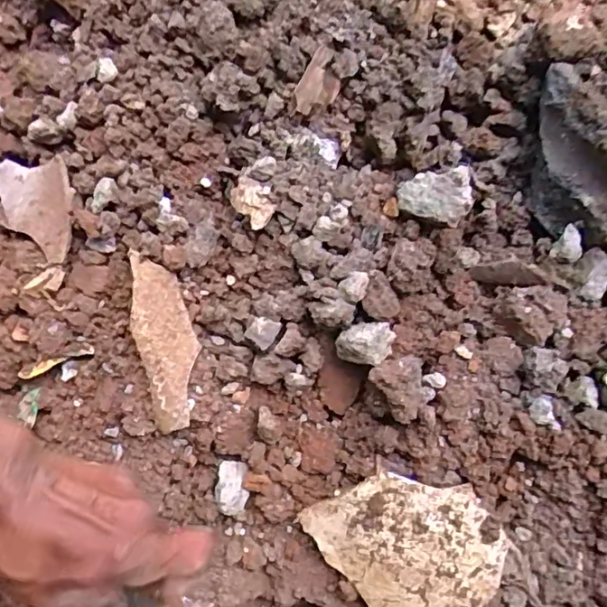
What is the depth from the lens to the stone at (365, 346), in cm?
42.9
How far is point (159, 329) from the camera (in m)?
0.44
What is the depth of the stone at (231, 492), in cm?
46.1
